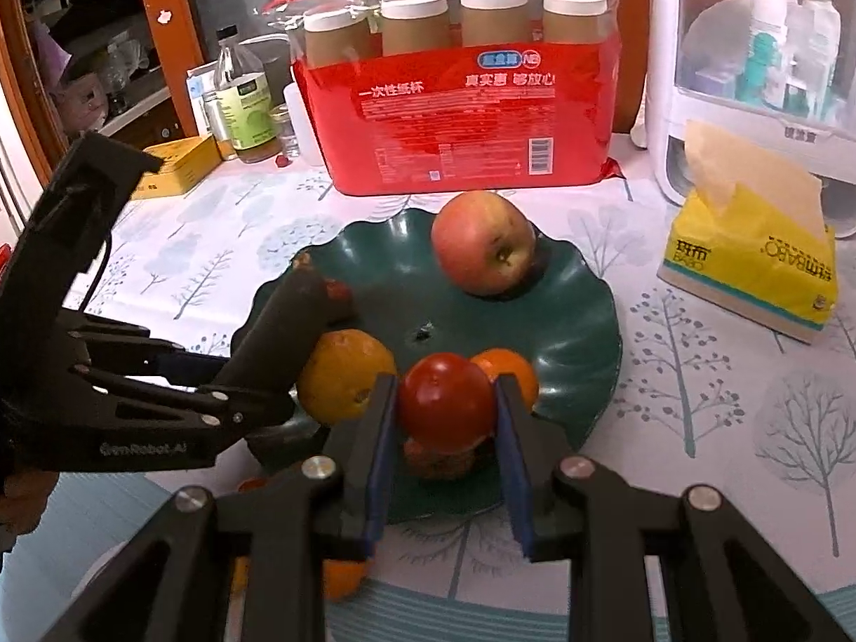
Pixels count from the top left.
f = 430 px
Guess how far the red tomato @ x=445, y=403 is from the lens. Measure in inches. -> Somewhere near 4.3 inches.
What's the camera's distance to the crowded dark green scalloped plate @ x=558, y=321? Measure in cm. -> It's roughly 26.7 centimeters from the lens.
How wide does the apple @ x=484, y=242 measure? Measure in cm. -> 7.0 centimeters
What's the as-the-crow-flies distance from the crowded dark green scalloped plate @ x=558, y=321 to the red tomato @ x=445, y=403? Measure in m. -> Straight line: 0.174 meters.
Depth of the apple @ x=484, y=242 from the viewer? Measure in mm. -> Around 261 millimeters.
